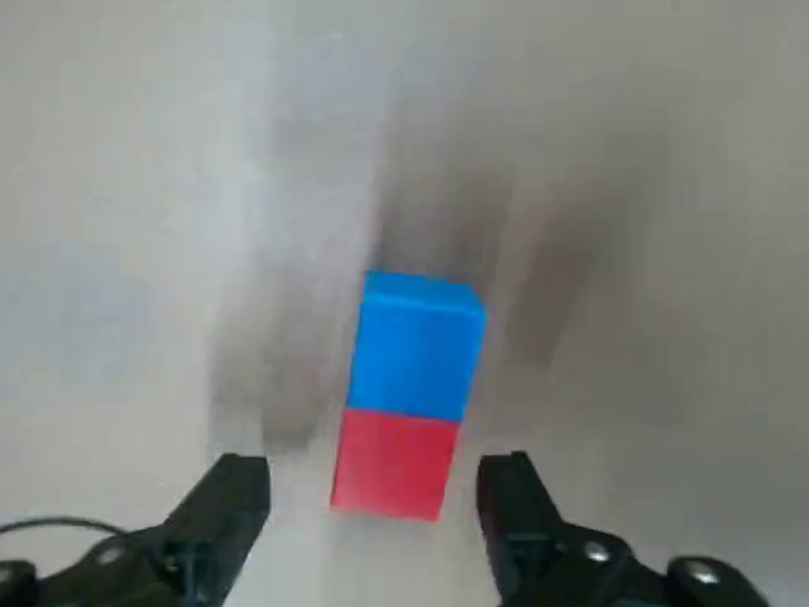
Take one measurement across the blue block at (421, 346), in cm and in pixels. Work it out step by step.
Real size ≈ 3.4 cm
Edge pixels: (357, 337), (477, 355)
Size in the image = sqrt((477 - 357)^2 + (355 - 337)^2) = 121 px
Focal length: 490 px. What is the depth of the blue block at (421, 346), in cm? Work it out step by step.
Depth = focal length * real size / size in the image = 490 * 3.4 / 121 = 13.8 cm
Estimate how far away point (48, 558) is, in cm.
19.4
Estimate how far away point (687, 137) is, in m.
0.16
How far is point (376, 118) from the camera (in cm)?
15.5
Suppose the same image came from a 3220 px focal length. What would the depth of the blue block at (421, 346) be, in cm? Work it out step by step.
Depth = focal length * real size / size in the image = 3220 * 3.4 / 121 = 90.5 cm
